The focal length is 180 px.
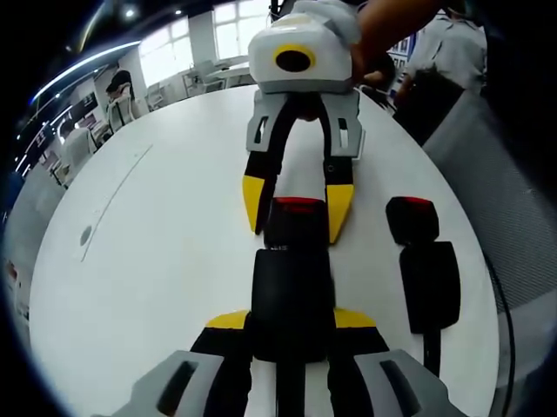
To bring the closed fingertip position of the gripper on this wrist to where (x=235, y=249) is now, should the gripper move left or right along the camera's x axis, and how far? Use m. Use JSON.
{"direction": "left", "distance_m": 0.048}

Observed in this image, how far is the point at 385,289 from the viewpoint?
127 millimetres

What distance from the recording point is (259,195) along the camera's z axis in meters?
0.147

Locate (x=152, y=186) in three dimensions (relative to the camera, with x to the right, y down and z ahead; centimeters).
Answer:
(-19.4, -5.1, 21.2)

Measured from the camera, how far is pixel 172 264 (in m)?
0.143

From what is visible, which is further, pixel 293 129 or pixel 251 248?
pixel 293 129

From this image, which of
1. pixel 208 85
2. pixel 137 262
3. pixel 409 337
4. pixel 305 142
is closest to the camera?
pixel 409 337

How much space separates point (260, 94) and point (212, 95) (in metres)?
0.582

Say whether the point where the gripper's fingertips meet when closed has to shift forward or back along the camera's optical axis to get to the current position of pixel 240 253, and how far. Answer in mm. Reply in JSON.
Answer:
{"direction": "forward", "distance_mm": 35}

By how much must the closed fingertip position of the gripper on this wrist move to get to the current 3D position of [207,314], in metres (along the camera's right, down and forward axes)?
(-0.064, 0.012, 0.003)

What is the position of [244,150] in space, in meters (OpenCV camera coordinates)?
(-0.061, -0.102, 0.246)

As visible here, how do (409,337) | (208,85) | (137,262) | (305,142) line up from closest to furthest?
(409,337)
(137,262)
(305,142)
(208,85)

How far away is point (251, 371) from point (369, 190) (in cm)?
20.6

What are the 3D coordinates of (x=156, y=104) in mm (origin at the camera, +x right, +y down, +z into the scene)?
(-3177, -2853, 2949)

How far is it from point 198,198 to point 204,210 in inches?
0.88

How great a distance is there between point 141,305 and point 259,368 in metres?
0.119

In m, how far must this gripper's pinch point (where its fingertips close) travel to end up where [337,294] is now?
0.037

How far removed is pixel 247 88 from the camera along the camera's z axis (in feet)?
1.766

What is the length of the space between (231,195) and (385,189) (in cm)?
17.8

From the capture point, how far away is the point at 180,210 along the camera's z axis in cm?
18.2

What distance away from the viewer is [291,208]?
14.3cm

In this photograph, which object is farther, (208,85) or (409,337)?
(208,85)

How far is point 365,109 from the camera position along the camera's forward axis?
367 mm

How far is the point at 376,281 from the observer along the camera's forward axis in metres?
0.131

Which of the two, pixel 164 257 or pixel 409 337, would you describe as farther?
pixel 164 257

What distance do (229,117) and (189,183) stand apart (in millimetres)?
219

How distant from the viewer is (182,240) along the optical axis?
0.522ft
